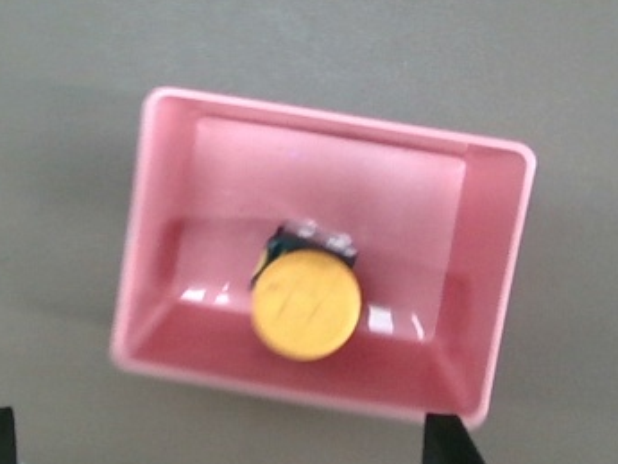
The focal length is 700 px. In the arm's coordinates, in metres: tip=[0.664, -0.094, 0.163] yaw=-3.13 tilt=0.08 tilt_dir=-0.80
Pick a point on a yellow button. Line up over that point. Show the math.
Yellow button: pixel (305, 296)
Going straight down, the gripper lands at: (250, 335)
Error right in the picture ≈ 0.019 m
Error up in the picture ≈ 0.015 m
Picture right, in the arm's axes = (cos(yaw), sin(yaw)) = (cos(-3.13), sin(-3.13)) = (-1.000, -0.012)
Picture up, in the arm's axes = (-sin(yaw), cos(yaw)) = (0.012, -1.000)
Move = error right · picture right + error up · picture up = 0.019 · (-1.000, -0.012) + 0.015 · (0.012, -1.000) = (-0.019, -0.015) m
Goal = tip + move = (0.664, -0.094) + (-0.019, -0.015) = (0.645, -0.109) m
Length of the move = √((-0.019)² + (-0.015)²) = 0.024 m
Lined up to begin with (within 0.02 m)? 0.024 ≥ 0.02, so no
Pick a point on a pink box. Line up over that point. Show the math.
Pink box: pixel (429, 201)
Going straight down, the gripper lands at: (250, 335)
Error right in the picture ≈ 0.076 m
Error up in the picture ≈ 0.039 m
Picture right, in the arm's axes = (cos(yaw), sin(yaw)) = (cos(-3.13), sin(-3.13)) = (-1.000, -0.012)
Picture up, in the arm's axes = (-sin(yaw), cos(yaw)) = (0.012, -1.000)
Move = error right · picture right + error up · picture up = 0.076 · (-1.000, -0.012) + 0.039 · (0.012, -1.000) = (-0.076, -0.040) m
Goal = tip + move = (0.664, -0.094) + (-0.076, -0.040) = (0.588, -0.134) m
Length of the move = √((-0.076)² + (-0.040)²) = 0.086 m
Lined up to begin with (within 0.02 m)? 0.086 ≥ 0.02, so no
